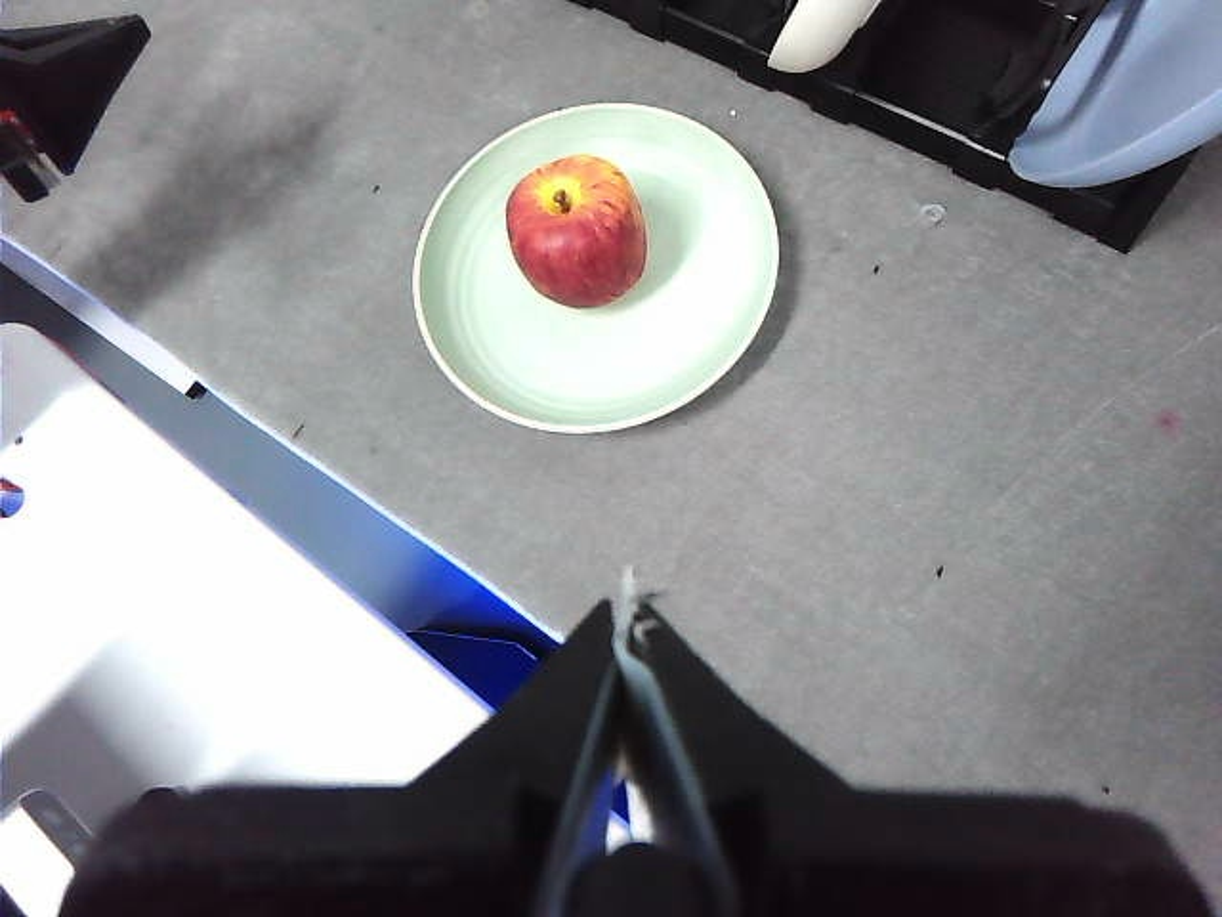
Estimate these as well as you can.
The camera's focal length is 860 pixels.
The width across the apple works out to 7cm.
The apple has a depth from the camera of 42cm.
